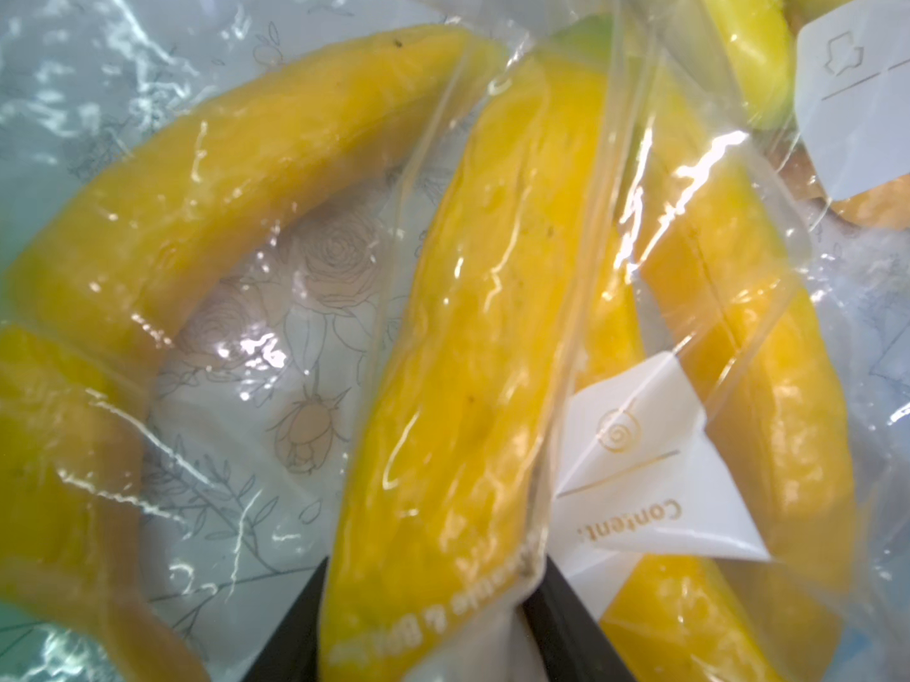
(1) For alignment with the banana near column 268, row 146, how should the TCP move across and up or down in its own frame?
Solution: Left by 0.045 m / up by 0.077 m
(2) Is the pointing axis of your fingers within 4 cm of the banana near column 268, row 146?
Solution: No
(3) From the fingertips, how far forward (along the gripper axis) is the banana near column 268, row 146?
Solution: Approximately 0.068 m
